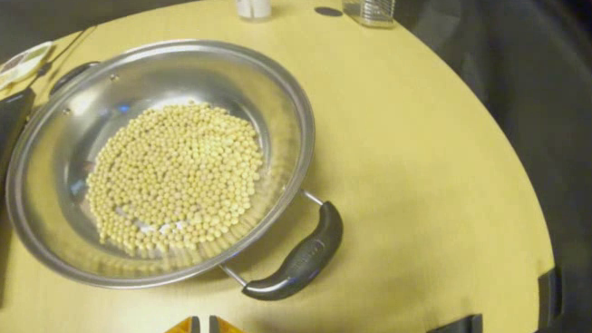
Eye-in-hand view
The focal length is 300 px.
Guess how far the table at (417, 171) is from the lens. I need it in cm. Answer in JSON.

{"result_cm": 29.9}

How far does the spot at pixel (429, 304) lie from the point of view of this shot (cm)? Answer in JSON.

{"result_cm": 21.8}

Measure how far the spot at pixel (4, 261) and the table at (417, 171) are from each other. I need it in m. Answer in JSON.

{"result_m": 0.477}

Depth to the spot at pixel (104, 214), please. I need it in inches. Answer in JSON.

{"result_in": 9.0}

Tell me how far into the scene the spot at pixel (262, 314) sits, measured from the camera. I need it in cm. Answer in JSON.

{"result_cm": 20.2}

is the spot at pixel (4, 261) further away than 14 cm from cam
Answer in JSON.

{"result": true}

